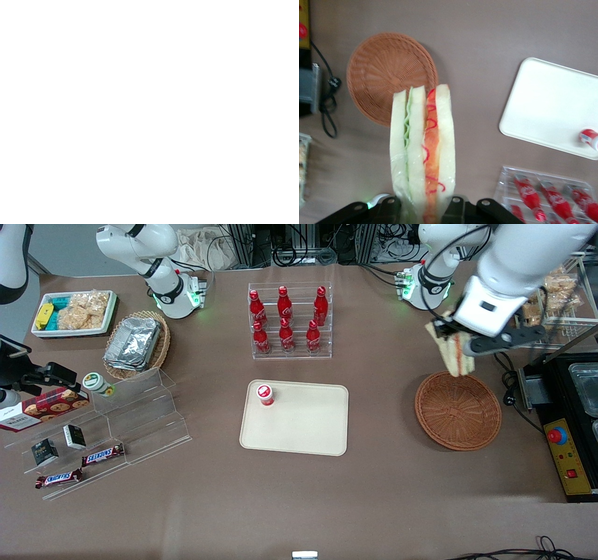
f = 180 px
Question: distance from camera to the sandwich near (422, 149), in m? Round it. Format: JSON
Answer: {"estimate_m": 0.12}

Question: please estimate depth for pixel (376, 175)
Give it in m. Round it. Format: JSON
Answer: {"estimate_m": 0.70}

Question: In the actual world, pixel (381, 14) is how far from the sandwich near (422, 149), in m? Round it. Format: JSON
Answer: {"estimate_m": 0.60}

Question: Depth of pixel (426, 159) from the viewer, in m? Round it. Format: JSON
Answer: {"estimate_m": 0.11}

